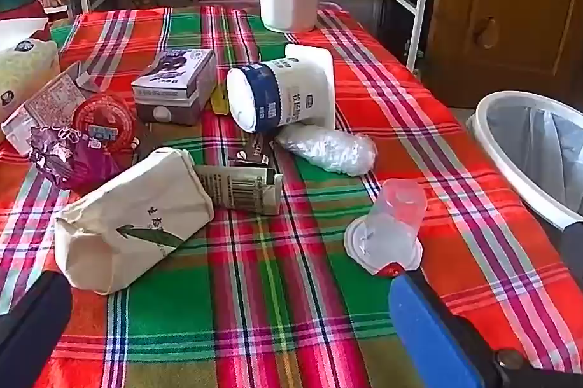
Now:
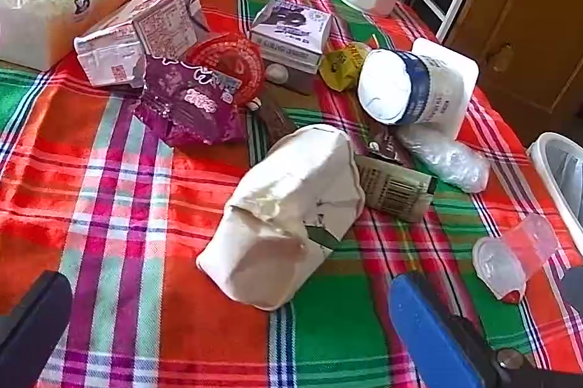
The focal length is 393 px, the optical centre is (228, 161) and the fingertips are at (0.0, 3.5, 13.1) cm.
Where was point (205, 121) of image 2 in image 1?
[64, 166]
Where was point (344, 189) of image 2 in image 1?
[184, 197]
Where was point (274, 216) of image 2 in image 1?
[76, 220]
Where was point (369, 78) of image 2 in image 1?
[231, 96]
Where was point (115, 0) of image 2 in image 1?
[38, 86]
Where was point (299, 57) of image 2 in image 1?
[172, 96]
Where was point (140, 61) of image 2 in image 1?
[37, 132]
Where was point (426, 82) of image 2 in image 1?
[273, 85]
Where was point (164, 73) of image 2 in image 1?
[41, 138]
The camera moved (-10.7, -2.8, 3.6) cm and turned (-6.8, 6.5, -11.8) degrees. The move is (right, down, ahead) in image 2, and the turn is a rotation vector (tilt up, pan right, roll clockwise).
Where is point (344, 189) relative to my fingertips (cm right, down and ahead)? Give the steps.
Same point in image 1: (184, 197)
Lens distortion: small
Corrected for the turn = (184, 197) rotated by (6.8, -6.5, 11.8) degrees = (137, 136)
Disparity in x = 137 - 344 = -207 px
Pixels from centre = 137 - 228 = -91 px
Depth = (focal length · move right - pixels from centre · move ahead) / disparity = (393 · (-10.7) - (-91) · 3.6) / (-207) = (-4205.1 - (-327.6)) / (-207) = -3877.5 / (-207) = 18.7 cm
Right of the camera ≈ 5.7 cm
Down from the camera ≈ 1.4 cm
From the fingertips = (right, down, depth) - fingertips = (5.7, 1.4, 18.7) - (0.0, 3.5, 13.1) = (5.7, -2.1, 5.6) cm
Between the fingers? no
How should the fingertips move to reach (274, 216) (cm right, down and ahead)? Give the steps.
Same point in image 1: (76, 220)
Lens distortion: small
Corrected for the turn = (76, 220) rotated by (6.8, -6.5, 11.8) degrees = (19, 137)
Disparity in x = 19 - 274 = -255 px
Pixels from centre = 19 - 228 = -209 px
Depth = (focal length · move right - pixels from centre · move ahead) / disparity = (393 · (-10.7) - (-209) · 3.6) / (-255) = (-4205.1 - (-752.4)) / (-255) = -3452.7 / (-255) = 13.5 cm
Right of the camera = (x - centre x) · depth / focal length = (274 - 228) · 13.5 / 393 = 1.6 cm
Down from the camera = (y - centre y) · depth / focal length = (216 - 161) · 13.5 / 393 = 1.9 cm
From the fingertips = (right, down, depth) - fingertips = (1.6, 1.9, 13.5) - (0.0, 3.5, 13.1) = (1.6, -1.6, 0.4) cm
Between the fingers? maybe
